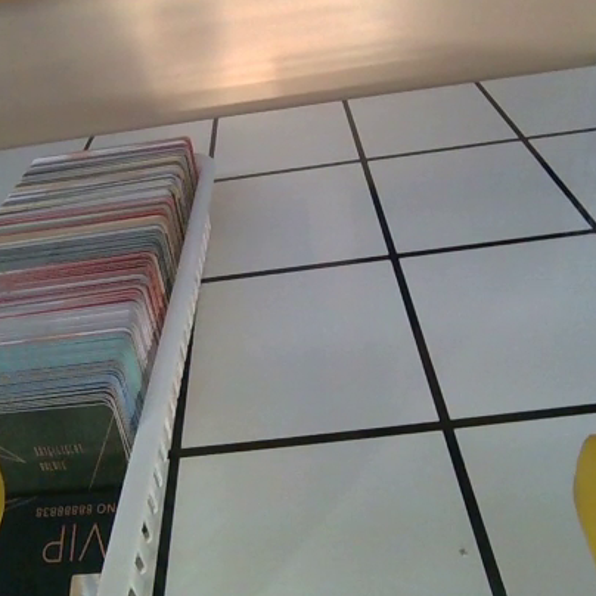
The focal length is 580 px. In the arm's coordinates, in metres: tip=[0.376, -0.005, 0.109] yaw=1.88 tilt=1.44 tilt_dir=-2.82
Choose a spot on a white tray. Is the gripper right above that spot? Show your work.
White tray: at (170, 385)
Spot straight below the gripper: below the picture
Error right in the picture ≈ -0.044 m
Error up in the picture ≈ 0.077 m
Picture right, in the arm's axes = (cos(yaw), sin(yaw)) = (cos(1.88), sin(1.88)) = (-0.304, 0.953)
Picture up, in the arm's axes = (-sin(yaw), cos(yaw)) = (-0.953, -0.304)
Move = error right · picture right + error up · picture up = -0.044 · (-0.304, 0.953) + 0.077 · (-0.953, -0.304) = (-0.060, -0.065) m
Target = tip + move = (0.376, -0.005) + (-0.060, -0.065) = (0.316, -0.070) m
Length of the move = √((-0.060)² + (-0.065)²) = 0.088 m
Lined up (within 0.02 m)? 0.088 ≥ 0.02, so no
